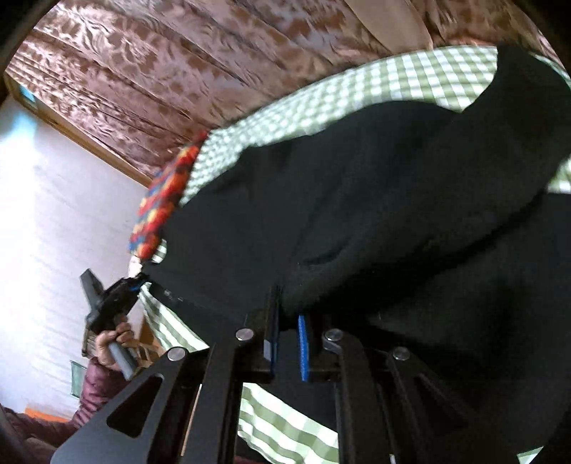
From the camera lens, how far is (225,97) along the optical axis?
1.444 feet

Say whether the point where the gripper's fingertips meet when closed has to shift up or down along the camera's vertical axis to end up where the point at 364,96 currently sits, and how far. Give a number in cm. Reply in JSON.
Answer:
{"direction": "up", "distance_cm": 23.1}

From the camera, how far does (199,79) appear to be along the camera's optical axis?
378mm

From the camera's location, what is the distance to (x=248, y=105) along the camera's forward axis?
47.5cm

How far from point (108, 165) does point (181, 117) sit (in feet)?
4.45

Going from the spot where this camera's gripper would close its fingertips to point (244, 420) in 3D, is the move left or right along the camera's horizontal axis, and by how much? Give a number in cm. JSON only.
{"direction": "left", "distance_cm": 3.7}

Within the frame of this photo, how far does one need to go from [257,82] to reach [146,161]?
2.234 ft

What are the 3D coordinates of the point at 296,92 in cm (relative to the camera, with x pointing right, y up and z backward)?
(2.5, 30.7, -38.6)

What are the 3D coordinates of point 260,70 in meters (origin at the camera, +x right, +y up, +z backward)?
(-0.049, 0.346, -0.349)

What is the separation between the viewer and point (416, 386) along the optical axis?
0.166 ft

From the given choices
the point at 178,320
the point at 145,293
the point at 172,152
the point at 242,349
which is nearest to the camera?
the point at 242,349

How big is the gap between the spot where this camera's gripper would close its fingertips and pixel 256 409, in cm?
10.7

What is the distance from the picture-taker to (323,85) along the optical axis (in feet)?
1.07

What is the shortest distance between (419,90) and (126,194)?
77.21 inches

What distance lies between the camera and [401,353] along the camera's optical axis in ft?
0.21

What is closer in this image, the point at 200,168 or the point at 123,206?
the point at 200,168

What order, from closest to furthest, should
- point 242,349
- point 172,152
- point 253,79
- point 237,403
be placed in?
1. point 237,403
2. point 242,349
3. point 253,79
4. point 172,152

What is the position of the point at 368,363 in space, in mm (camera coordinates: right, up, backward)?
(29, -43, -64)

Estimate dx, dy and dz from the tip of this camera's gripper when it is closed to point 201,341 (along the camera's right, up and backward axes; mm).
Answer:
(-104, -89, -108)

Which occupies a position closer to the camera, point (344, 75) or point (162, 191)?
point (344, 75)

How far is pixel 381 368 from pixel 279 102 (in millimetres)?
498

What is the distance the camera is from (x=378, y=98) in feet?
0.71

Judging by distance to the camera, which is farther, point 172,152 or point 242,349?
point 172,152

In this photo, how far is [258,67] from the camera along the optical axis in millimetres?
342

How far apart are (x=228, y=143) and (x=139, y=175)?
142.2 cm

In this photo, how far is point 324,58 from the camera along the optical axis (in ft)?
0.97

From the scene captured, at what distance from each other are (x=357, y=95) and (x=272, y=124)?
0.18m
